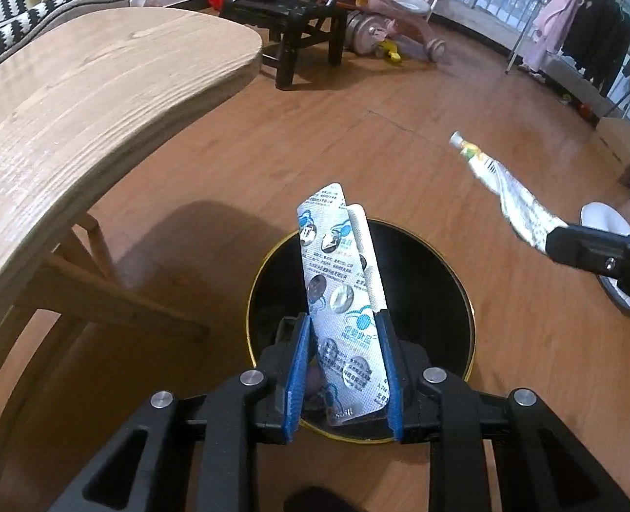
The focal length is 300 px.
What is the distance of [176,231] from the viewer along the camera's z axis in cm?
59.3

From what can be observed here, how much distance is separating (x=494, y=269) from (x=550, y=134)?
1.300 m

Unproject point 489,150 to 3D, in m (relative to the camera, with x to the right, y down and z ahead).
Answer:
(0.658, -0.402, 0.945)

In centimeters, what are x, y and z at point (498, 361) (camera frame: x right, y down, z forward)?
(39.6, 23.8, 53.9)

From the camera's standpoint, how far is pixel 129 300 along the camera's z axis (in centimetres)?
27.7

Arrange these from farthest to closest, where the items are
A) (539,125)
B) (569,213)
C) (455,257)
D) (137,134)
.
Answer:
(539,125), (569,213), (455,257), (137,134)

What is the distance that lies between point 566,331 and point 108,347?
1.101m

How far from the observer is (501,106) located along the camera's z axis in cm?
122.7

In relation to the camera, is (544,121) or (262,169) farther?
(544,121)

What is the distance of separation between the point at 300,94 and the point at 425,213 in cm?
58.9

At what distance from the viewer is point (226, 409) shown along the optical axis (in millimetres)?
68

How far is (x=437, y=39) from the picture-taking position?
126.0 cm

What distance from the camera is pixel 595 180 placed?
111.3 cm

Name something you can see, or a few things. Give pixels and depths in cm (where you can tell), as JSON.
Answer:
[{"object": "tube", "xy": [501, 179], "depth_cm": 14.5}, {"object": "light wooden table", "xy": [70, 111]}, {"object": "clothes rack", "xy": [582, 26]}, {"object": "silver pill blister pack", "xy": [341, 289], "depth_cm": 13.3}]

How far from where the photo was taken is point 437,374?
7.6cm

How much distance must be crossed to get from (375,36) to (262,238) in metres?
1.128

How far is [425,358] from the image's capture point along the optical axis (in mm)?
88

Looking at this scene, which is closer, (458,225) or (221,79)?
(221,79)
